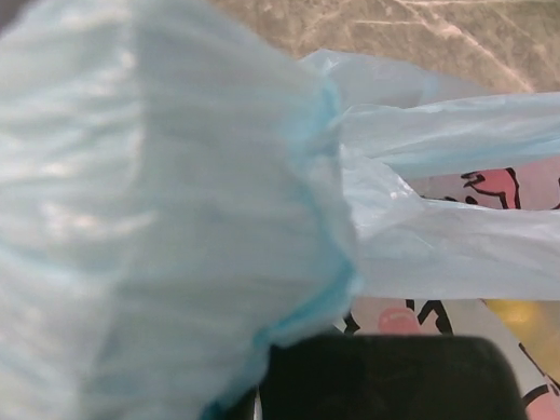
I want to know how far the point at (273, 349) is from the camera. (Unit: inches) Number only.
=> 1.3
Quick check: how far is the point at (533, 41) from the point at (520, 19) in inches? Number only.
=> 0.9
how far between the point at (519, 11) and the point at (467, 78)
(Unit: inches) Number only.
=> 2.6
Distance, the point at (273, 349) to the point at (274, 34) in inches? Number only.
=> 15.9
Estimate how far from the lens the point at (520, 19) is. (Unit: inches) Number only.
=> 12.5
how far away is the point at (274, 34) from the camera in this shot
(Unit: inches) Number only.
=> 15.6
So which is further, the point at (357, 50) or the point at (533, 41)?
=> point at (357, 50)
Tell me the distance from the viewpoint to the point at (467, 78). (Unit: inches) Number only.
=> 12.6
